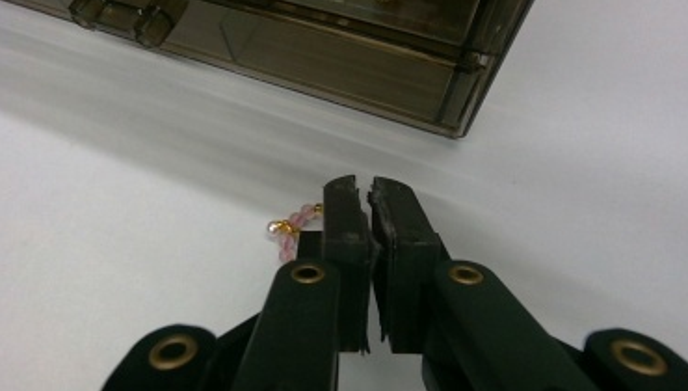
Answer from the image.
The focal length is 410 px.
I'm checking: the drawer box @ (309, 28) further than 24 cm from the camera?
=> Nope.
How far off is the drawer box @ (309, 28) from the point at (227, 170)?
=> Best guess: 5.1 cm.
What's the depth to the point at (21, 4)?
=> 15.5 cm, roughly.
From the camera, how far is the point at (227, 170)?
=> 12.9 cm from the camera.
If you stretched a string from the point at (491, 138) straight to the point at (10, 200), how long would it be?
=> roughly 15.7 cm
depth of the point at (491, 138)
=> Close to 13.0 cm.
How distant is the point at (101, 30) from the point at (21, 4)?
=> approx 4.9 cm
